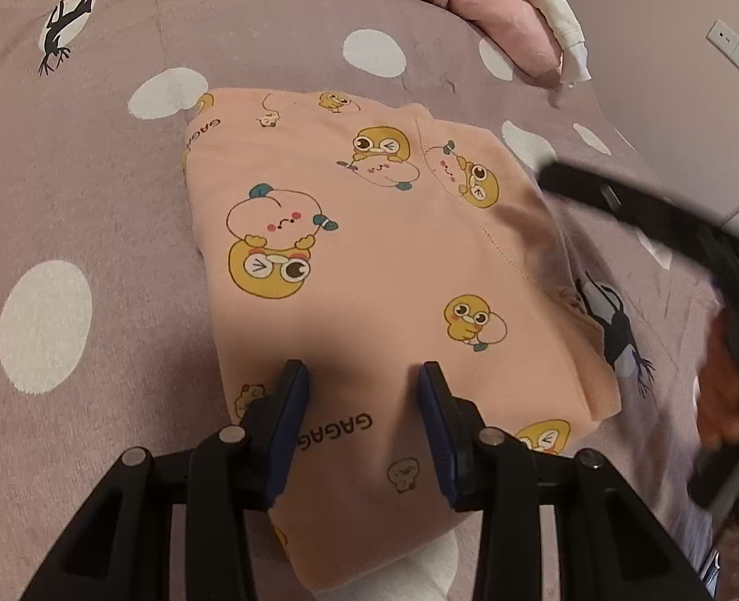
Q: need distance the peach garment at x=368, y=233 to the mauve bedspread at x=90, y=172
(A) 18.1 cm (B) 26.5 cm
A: A
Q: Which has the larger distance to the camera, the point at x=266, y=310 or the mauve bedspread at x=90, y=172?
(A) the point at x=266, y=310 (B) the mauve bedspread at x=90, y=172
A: B
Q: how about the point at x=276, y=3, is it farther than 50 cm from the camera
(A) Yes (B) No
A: B
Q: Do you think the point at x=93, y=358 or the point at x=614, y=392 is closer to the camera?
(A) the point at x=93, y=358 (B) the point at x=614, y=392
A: A
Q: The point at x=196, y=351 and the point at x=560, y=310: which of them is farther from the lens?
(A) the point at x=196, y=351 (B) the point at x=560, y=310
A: B
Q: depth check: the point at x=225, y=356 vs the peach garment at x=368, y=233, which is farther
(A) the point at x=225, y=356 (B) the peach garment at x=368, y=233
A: B
